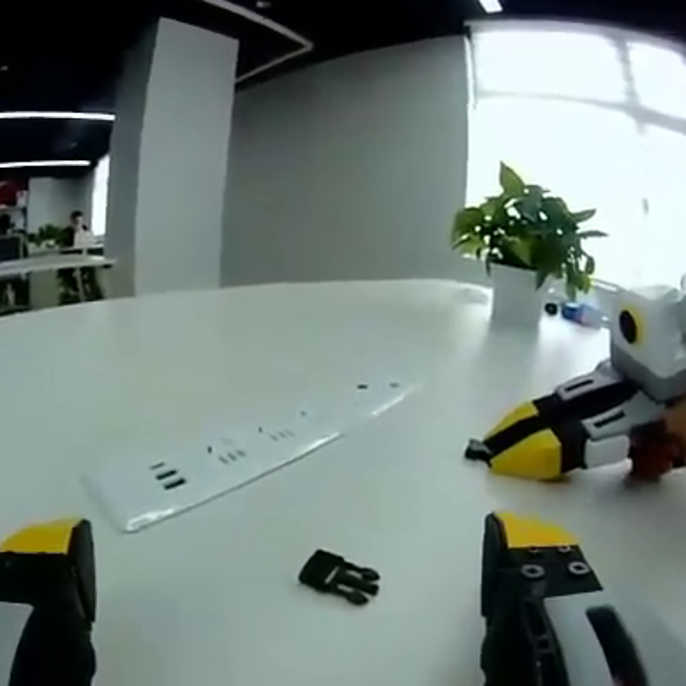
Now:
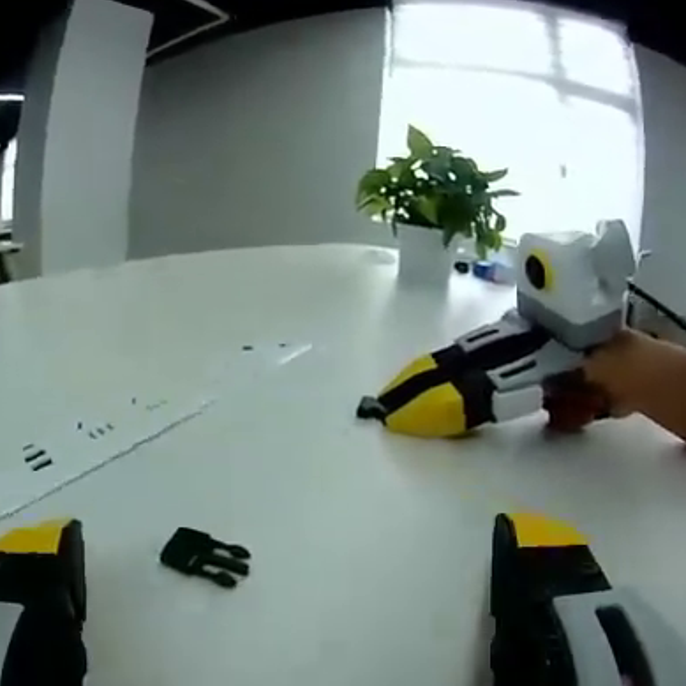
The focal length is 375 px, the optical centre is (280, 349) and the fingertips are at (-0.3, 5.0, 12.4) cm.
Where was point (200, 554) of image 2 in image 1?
[335, 574]
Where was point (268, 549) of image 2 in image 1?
[394, 572]
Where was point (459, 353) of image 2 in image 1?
[558, 402]
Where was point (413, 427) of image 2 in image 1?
[513, 469]
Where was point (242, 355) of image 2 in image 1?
[355, 392]
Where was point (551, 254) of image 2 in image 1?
[641, 310]
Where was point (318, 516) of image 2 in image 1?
[435, 546]
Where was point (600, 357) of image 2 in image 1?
[680, 408]
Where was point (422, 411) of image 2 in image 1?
[521, 455]
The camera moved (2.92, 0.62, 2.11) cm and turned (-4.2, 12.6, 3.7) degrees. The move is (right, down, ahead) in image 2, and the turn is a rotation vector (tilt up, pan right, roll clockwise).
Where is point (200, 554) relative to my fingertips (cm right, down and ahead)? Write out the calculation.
In image 1: (335, 574)
Lens distortion: too large to triangulate
Estimated depth ≈ 13.0 cm
Right of the camera ≈ -3.2 cm
Down from the camera ≈ 8.1 cm
Offset = (right, down, depth) - fingertips = (-3.2, 8.1, 13.0) - (-0.3, 5.0, 12.4) = (-2.9, 3.1, 0.6) cm
Between the fingers? no
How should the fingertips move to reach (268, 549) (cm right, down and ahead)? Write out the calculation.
In image 1: (394, 572)
Lens distortion: too large to triangulate
Estimated depth ≈ 13.9 cm
Right of the camera ≈ -0.5 cm
Down from the camera ≈ 8.2 cm
Offset = (right, down, depth) - fingertips = (-0.5, 8.2, 13.9) - (-0.3, 5.0, 12.4) = (-0.2, 3.2, 1.5) cm
Between the fingers? no
